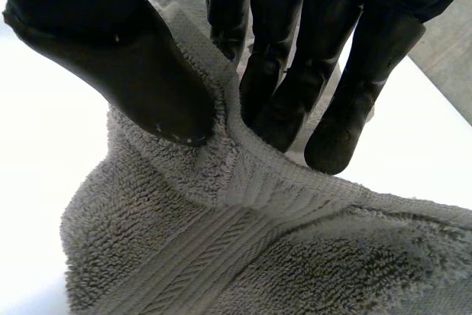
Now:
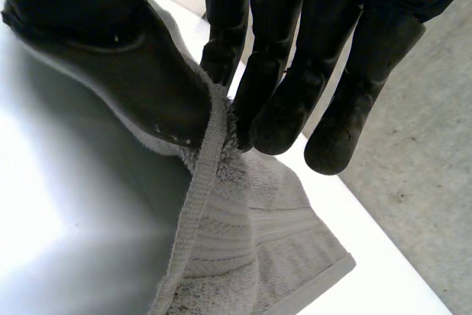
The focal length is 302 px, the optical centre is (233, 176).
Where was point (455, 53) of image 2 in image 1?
out of view
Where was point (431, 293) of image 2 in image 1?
out of view
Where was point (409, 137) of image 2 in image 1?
out of view
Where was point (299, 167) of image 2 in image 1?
[404, 95]
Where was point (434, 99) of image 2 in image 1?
out of view
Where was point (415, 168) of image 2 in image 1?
out of view
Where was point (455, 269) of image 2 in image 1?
out of view
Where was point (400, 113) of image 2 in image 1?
out of view
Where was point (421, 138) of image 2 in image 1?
out of view
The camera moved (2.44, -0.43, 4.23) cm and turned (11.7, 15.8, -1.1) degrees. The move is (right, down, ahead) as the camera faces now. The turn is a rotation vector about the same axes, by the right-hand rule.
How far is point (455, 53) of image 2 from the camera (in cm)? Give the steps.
Same point in image 1: out of view, so can't triangulate
Depth by eye ~ 56.1 cm
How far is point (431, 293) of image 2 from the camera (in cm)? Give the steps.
Same point in image 1: out of view, so can't triangulate
Depth by eye ~ 57.4 cm
